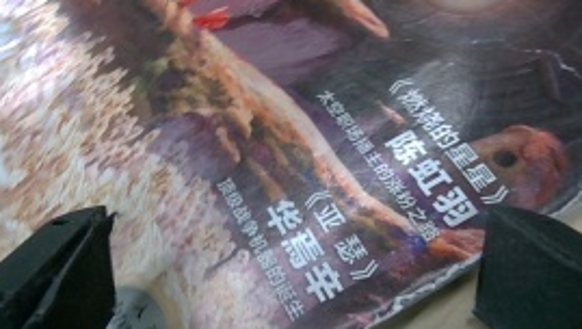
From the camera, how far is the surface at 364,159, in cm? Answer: 12.0 cm
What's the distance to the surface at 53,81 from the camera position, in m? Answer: 0.146 m
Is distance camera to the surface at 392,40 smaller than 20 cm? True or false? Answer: True
